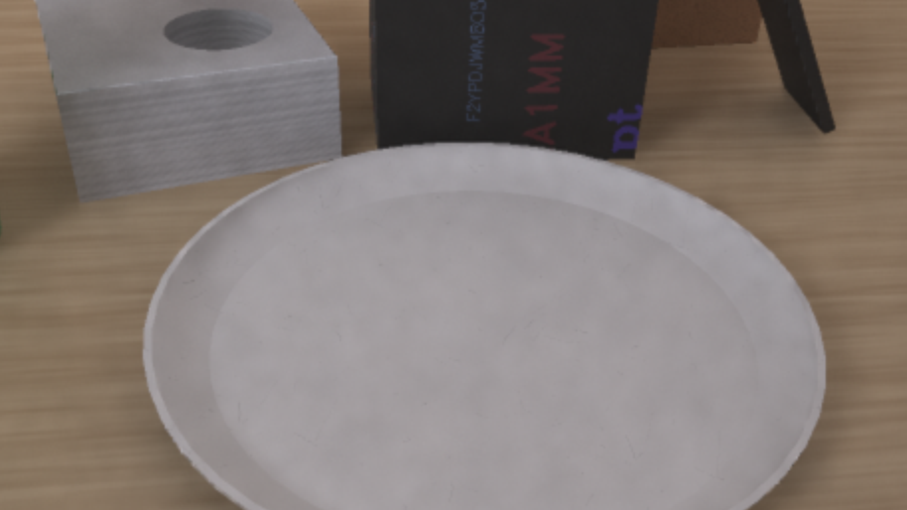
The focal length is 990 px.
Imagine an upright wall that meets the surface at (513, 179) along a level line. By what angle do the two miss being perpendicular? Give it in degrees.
25

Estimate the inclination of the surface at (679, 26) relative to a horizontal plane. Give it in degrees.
90

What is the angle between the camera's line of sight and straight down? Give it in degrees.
55

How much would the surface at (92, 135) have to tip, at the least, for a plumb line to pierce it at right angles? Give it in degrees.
90

